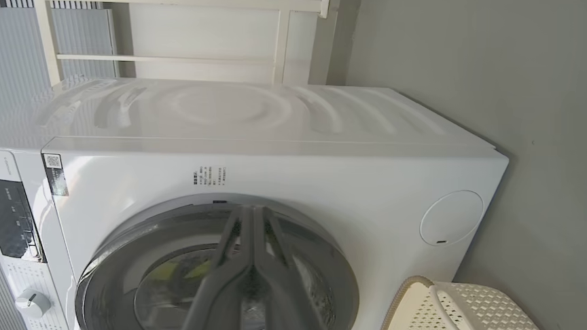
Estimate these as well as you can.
- Say which is nearer to the lens: the spot at (148, 141) or the spot at (62, 19).
- the spot at (148, 141)
- Find the distance between the spot at (318, 16) and the camera.
- 45.3 inches
- Which is the far one, the spot at (339, 304) or the spot at (338, 53)?
- the spot at (338, 53)
- From the camera, how far is the spot at (486, 35)?
- 23.5 inches
- What distance separates the spot at (197, 21) from the camera?
- 41.9 inches
- How far is the spot at (338, 53) away from the spot at (339, 304)?
- 30.9 inches
